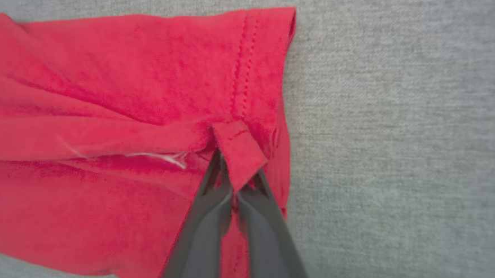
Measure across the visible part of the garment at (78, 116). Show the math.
Actual size ≈ 12.6 cm
Edges: (76, 20), (82, 273)
Size in the image = √((82 - 76)² + (273 - 20)²) = 253 px
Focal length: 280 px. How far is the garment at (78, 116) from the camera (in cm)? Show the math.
Distance from the camera = focal length × actual size / size in the image = 280 × 12.6 / 253 = 13.9 cm
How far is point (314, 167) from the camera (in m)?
0.11
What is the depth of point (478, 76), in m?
0.09
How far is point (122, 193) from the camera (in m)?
0.13
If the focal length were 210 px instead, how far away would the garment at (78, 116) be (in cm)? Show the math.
Distance from the camera = focal length × actual size / size in the image = 210 × 12.6 / 253 = 10.5 cm
